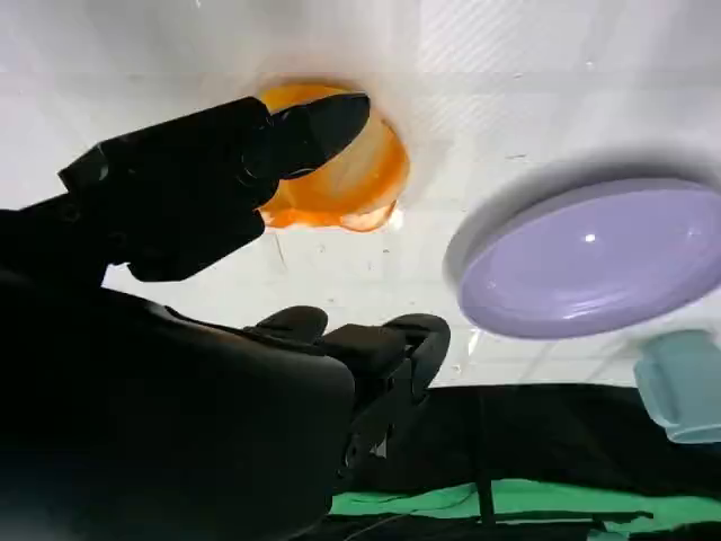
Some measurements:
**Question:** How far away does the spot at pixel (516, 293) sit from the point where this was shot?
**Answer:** Approx. 0.370 m.

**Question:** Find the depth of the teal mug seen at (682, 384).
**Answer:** Approx. 0.431 m.

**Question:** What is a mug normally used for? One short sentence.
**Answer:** It is used for drinking beverages.

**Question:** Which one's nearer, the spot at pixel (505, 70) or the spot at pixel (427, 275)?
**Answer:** The spot at pixel (505, 70).

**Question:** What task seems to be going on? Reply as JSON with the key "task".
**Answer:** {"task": "handling the orange object with a gripper"}

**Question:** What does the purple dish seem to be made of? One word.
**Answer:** Plastic

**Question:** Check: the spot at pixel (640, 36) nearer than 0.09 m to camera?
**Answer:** No.

